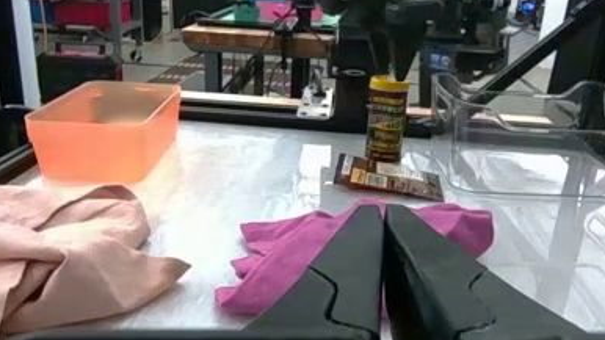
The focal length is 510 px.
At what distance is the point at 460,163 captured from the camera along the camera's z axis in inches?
25.54

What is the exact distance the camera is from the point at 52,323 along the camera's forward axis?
34.5 cm

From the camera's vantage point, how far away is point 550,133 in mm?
708

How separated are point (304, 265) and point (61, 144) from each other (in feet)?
1.072

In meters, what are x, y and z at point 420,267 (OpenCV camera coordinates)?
(0.018, 0.014, 0.075)

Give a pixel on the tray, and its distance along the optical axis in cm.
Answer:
(547, 138), 71.0 cm

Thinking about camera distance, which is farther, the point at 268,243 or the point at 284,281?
the point at 268,243

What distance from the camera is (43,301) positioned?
13.25 inches

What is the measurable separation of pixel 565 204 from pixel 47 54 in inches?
140.39

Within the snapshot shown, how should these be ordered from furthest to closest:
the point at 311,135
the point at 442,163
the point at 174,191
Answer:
the point at 311,135, the point at 442,163, the point at 174,191

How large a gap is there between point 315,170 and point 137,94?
26.3 cm

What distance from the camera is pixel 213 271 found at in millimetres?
423

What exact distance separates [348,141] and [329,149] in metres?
0.043

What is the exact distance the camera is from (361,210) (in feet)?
0.335

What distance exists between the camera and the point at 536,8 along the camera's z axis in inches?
166.39

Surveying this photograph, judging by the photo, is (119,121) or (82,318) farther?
(119,121)

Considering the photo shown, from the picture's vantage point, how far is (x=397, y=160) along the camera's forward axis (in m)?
0.633

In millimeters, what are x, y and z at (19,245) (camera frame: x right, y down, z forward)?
(-183, 48, 345)
